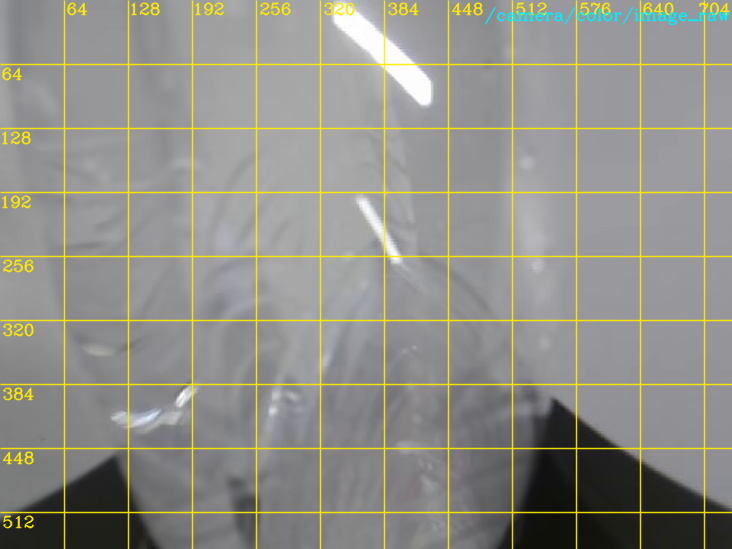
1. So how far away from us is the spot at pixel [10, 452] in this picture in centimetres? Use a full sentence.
The spot at pixel [10, 452] sits 18.9 cm from the camera.
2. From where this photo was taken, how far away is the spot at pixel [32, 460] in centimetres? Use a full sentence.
The scene depth at the spot at pixel [32, 460] is 19.7 cm.
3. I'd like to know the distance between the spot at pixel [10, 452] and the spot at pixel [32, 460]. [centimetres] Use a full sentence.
distance from the spot at pixel [10, 452] to the spot at pixel [32, 460] is roughly 1.0 cm
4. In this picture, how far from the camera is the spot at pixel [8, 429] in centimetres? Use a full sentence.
The spot at pixel [8, 429] is at a depth of 18.8 cm.
